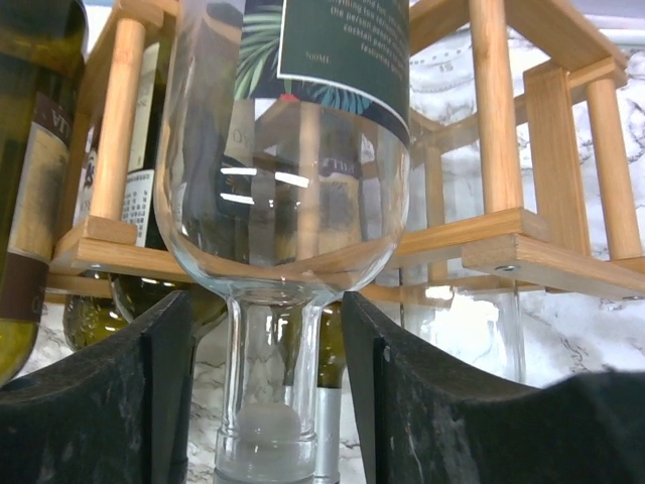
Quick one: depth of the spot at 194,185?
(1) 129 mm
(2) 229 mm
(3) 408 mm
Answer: 1
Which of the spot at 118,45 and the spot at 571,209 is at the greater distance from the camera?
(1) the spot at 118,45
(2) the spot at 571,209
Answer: 2
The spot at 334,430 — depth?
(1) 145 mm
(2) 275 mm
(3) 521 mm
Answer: 2
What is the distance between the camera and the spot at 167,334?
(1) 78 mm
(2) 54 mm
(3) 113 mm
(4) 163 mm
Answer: 3
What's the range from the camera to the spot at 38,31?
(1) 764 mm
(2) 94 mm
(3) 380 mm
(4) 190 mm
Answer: 4
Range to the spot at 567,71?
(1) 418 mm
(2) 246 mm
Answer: 2
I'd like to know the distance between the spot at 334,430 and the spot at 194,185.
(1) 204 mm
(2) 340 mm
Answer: 1
